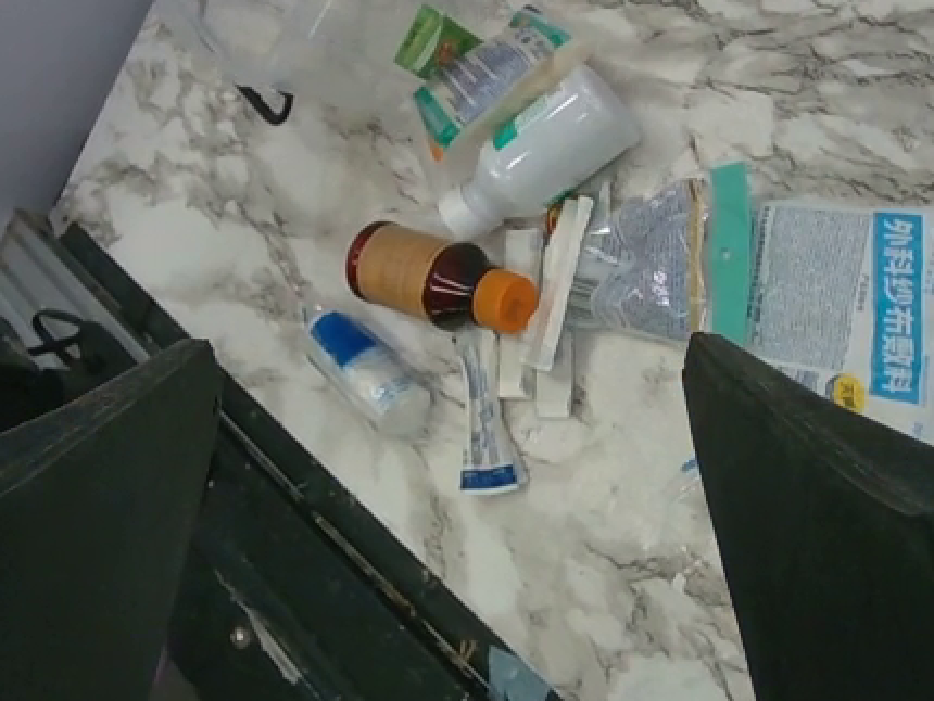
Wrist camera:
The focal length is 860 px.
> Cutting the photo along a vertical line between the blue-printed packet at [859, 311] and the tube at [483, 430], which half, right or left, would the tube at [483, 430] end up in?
left
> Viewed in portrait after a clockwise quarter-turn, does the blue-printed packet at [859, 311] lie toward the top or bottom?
bottom
